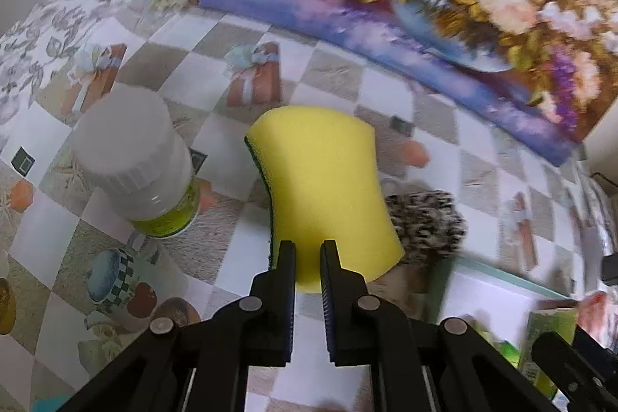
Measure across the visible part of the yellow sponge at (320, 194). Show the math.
Actual size ≈ 5.6 cm
Edge pixels: (271, 206), (379, 182)
Size in pixels = sqrt((379 - 271)^2 + (206 - 182)^2) = 111 px
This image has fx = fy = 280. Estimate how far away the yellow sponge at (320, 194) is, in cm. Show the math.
Depth = focal length * actual size / size in pixels = 280 * 5.6 / 111 = 14.1 cm
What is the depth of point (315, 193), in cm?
12.8
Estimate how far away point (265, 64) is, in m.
0.276
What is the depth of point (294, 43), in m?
0.299
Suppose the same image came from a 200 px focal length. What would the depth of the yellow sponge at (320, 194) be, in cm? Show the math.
Depth = focal length * actual size / size in pixels = 200 * 5.6 / 111 = 10.1 cm
